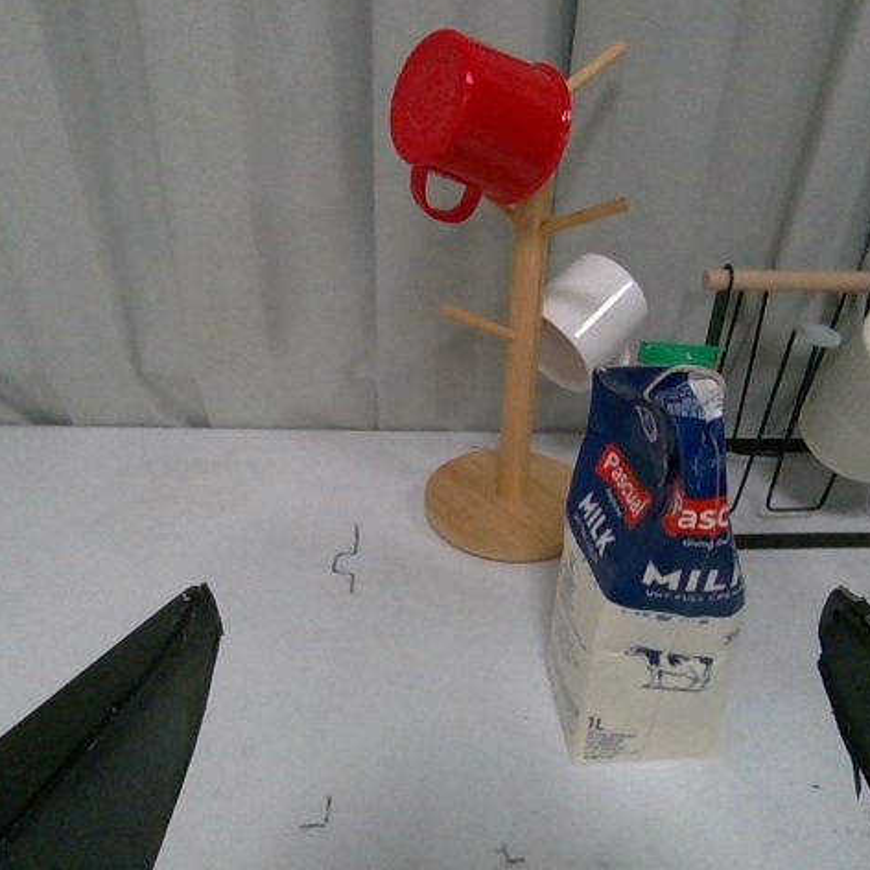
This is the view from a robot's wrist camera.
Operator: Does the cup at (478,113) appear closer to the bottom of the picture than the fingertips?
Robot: no
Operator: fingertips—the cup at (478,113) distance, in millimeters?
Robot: 295 mm
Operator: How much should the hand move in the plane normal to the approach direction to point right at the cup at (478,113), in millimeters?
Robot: right by 10 mm, up by 30 mm
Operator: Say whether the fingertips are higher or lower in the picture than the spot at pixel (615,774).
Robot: higher
